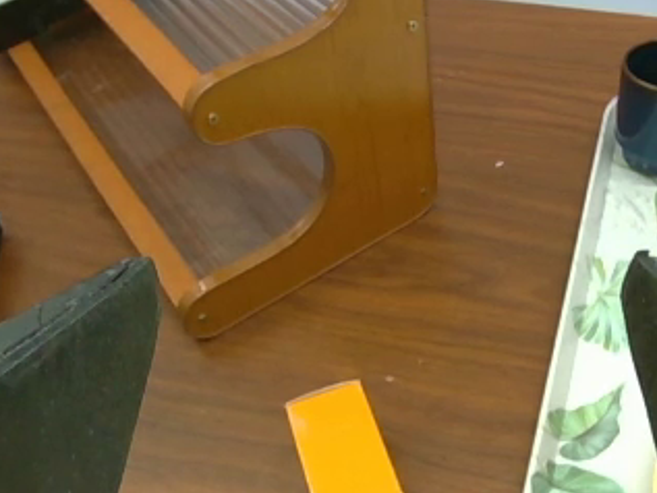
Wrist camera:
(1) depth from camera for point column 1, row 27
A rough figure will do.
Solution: 0.72 m
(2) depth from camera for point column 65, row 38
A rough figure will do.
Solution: 0.76 m
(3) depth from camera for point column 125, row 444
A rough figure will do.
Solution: 0.14 m
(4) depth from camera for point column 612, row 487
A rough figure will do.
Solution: 0.41 m
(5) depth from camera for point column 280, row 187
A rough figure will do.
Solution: 0.60 m
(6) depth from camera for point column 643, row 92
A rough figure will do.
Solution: 0.51 m
